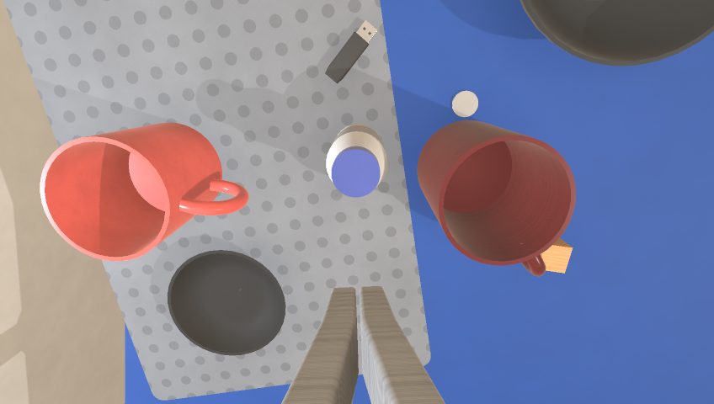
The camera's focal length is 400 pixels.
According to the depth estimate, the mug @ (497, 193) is 35 cm from the camera.
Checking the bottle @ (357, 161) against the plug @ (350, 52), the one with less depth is the bottle.
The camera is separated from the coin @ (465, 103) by 33 cm.
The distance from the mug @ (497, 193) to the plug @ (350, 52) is 17 cm.
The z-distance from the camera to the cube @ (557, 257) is 34 cm.
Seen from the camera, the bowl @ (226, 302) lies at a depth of 38 cm.
